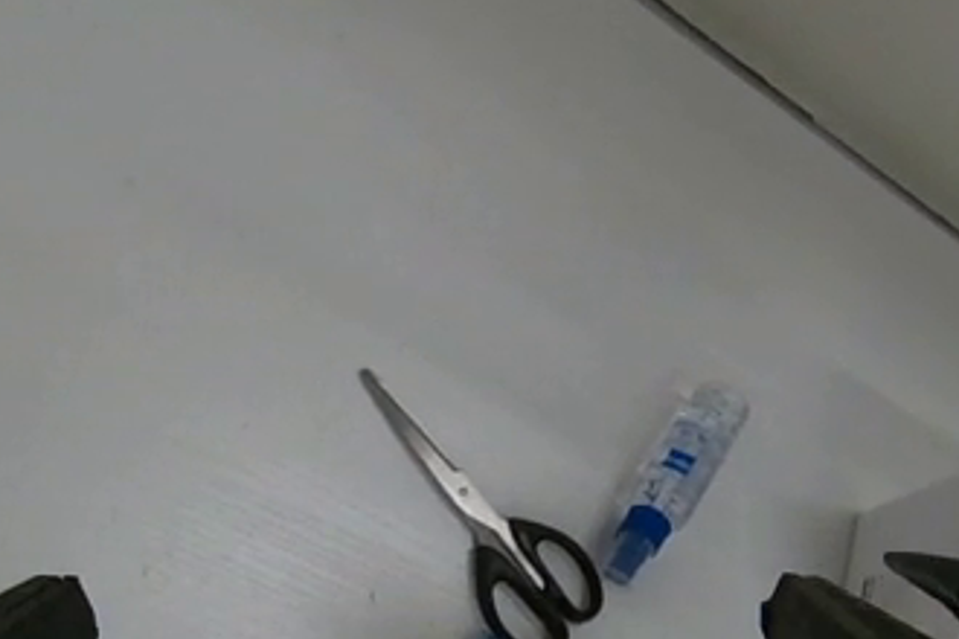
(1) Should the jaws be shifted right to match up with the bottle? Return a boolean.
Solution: true
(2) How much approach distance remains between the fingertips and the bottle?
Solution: 27 cm
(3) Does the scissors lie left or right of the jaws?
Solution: right
